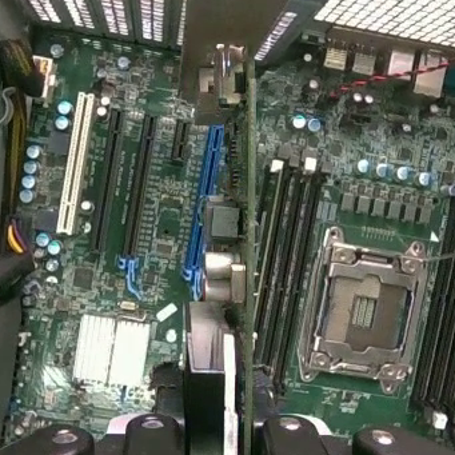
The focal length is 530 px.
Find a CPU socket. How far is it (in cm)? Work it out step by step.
Location: (366, 291)
Edges: (352, 375), (373, 248)
Apparent span = sqrt((373 - 352)^2 + (375 - 248)^2) = 129 px
Real span: about 8.3 cm
Distance from the camera = focal length * real span / apparent span = 530 * 8.3 / 129 = 34.1 cm
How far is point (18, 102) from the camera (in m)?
0.294
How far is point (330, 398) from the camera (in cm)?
34.5
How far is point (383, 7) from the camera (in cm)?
26.2
